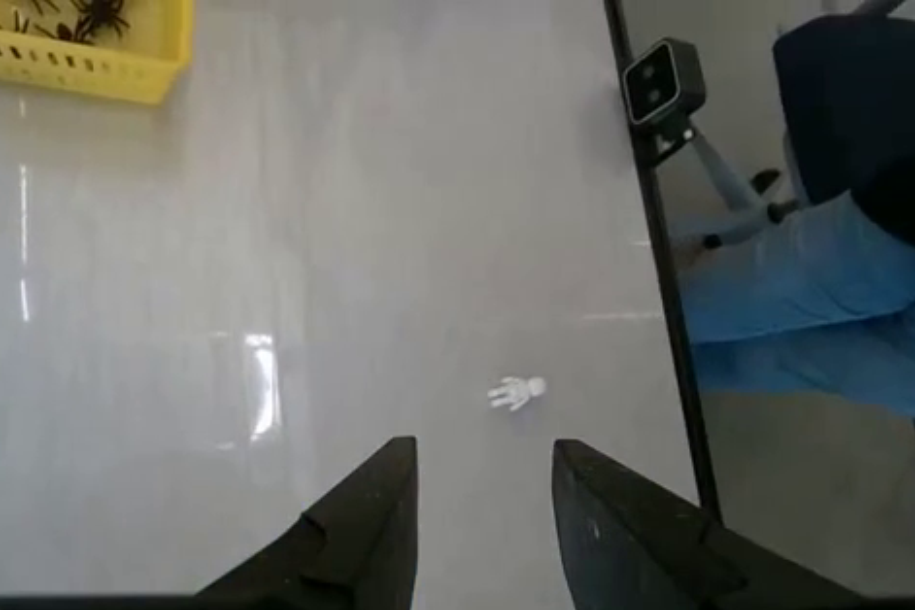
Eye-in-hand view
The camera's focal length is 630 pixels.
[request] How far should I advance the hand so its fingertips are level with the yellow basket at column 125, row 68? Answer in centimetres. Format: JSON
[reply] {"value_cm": 21.3}
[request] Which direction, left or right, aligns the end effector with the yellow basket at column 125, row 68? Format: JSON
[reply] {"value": "left"}
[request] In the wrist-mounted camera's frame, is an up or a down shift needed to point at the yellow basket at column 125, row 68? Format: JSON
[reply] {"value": "up"}
